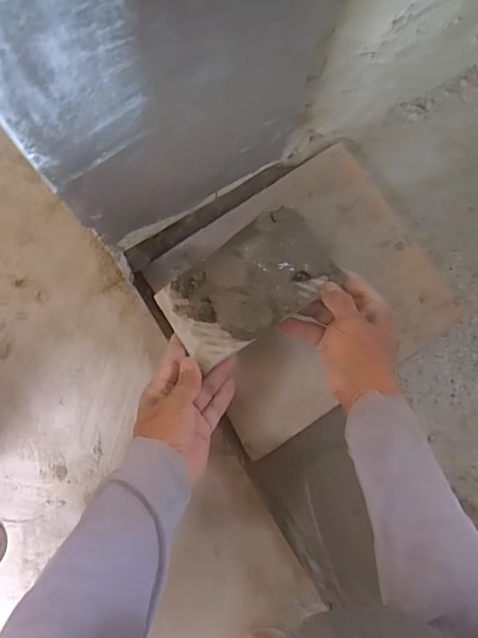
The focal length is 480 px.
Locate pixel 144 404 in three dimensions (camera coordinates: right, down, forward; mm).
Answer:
(-85, 77, 430)

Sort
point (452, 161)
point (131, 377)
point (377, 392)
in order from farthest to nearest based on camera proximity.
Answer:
1. point (452, 161)
2. point (131, 377)
3. point (377, 392)

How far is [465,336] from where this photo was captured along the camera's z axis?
551mm

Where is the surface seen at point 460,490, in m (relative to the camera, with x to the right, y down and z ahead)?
(0.245, 0.189, 0.529)

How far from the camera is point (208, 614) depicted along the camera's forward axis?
484 millimetres

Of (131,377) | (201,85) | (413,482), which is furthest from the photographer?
(131,377)

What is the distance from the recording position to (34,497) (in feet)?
1.581

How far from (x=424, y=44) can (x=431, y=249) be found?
21.5 cm

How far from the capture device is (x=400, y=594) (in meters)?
0.348

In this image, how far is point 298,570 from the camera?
0.489 meters

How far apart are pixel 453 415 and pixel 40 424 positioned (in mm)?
449

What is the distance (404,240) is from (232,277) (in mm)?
242

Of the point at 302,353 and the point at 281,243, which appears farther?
the point at 302,353

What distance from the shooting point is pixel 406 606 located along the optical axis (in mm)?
341

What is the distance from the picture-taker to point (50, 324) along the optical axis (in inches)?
20.25

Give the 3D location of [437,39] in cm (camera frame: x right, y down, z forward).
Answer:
(18.7, -26.3, 45.0)

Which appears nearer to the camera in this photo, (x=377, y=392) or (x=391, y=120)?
(x=377, y=392)

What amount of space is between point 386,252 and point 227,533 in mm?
350

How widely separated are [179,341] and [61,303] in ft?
0.479

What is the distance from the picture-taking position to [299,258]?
45.5 cm

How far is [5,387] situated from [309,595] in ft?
1.240

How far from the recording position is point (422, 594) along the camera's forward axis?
334mm

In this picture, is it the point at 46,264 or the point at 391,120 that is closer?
the point at 46,264
